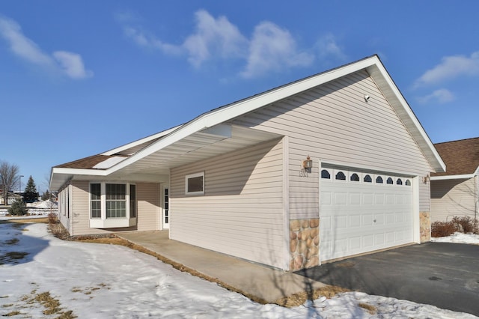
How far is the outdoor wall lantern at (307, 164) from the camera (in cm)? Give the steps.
Edges: (308, 155), (306, 172)
Physical size ~ 37.1 cm
Size in the image = sqrt((308 - 306)**2 + (172 - 155)**2) = 17 px
Focal length ~ 300 px
Distance = focal length * physical size / size in the image = 300 * 37.1 / 17 = 654.7 cm
